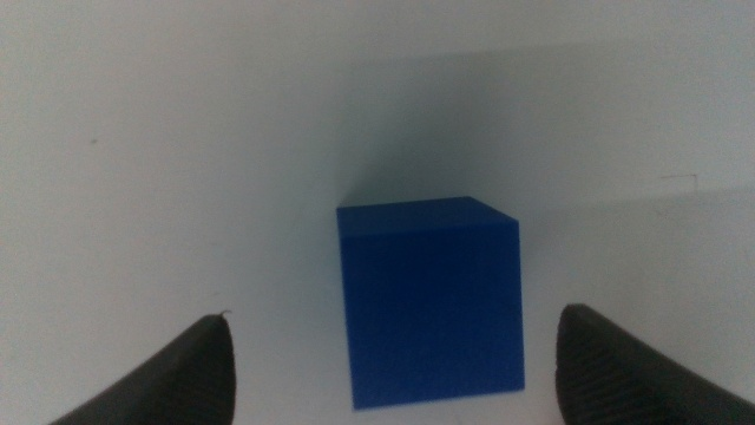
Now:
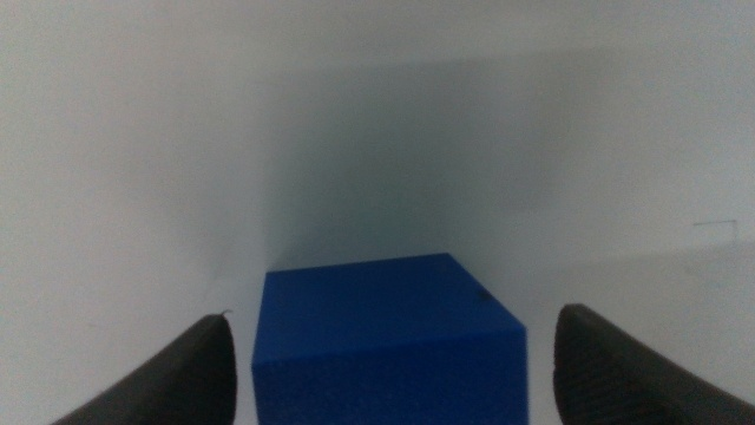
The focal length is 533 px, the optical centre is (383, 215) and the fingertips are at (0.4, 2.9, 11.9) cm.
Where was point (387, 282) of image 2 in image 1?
[426, 212]
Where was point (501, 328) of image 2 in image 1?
[503, 221]
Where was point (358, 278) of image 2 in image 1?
[404, 210]
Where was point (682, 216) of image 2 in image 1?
[652, 170]
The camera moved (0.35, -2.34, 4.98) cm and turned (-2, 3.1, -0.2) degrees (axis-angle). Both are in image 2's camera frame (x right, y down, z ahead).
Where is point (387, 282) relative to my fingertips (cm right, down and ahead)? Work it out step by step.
Match in image 1: (426, 212)
Lens distortion: small
Without the rotation = (426, 212) rotated by (2, -3.1, 0.2) degrees = (397, 194)
Shift in y = 194 - 282 = -88 px
Pixels from centre = 194 - 215 = -21 px
Depth = (focal length × move down - pixels from centre × move ahead) / shift = (533 × (-2.34) - (-21) × 4.98) / (-88) = (-1247.22 - (-104.58)) / (-88) = -1142.64 / (-88) = 13.0 cm
Right of the camera = (x - centre x) × depth / focal length = (387 - 383) × 13.0 / 533 = 0.1 cm
Down from the camera = (y - centre y) × depth / focal length = (282 - 215) × 13.0 / 533 = 1.6 cm
From the fingertips = (right, down, depth) - fingertips = (0.1, 1.6, 13.0) - (0.4, 2.9, 11.9) = (-0.3, -1.3, 1.1) cm
Between the fingers? maybe
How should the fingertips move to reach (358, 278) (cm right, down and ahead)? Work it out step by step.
Match in image 1: (404, 210)
Lens distortion: small
Without the rotation = (404, 210) rotated by (2, -3.1, 0.2) degrees = (375, 191)
Shift in y = 191 - 278 = -87 px
Pixels from centre = 191 - 215 = -24 px
Depth = (focal length × move down - pixels from centre × move ahead) / shift = (533 × (-2.34) - (-24) × 4.98) / (-87) = (-1247.22 - (-119.52)) / (-87) = -1127.7 / (-87) = 13.0 cm
Right of the camera = (x - centre x) × depth / focal length = (358 - 383) × 13.0 / 533 = -0.6 cm
Down from the camera = (y - centre y) × depth / focal length = (278 - 215) × 13.0 / 533 = 1.5 cm
From the fingertips = (right, down, depth) - fingertips = (-0.6, 1.5, 13.0) - (0.4, 2.9, 11.9) = (-1.0, -1.4, 1.1) cm
Between the fingers? no
